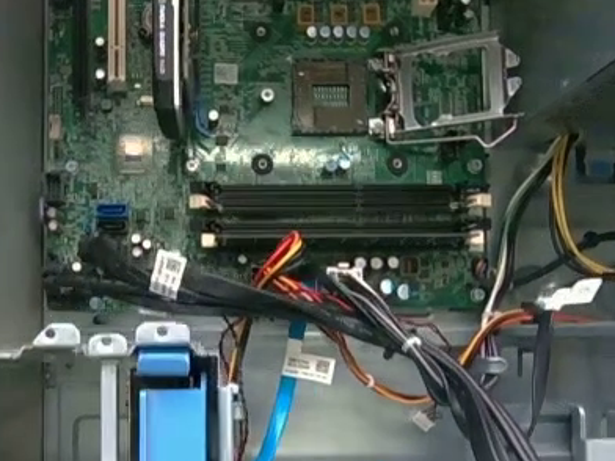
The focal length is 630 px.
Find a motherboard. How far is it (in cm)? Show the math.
Pixel: (251, 88)
Edge pixels: (46, 115), (494, 123)
Apparent span = √((494 - 46)² + (123 - 115)²) = 448 px
Real span ≈ 24.2 cm
Depth = focal length · real span / apparent span = 630 · 24.2 / 448 = 34.0 cm
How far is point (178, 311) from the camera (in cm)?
28.7
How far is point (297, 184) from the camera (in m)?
0.34
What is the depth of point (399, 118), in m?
0.34
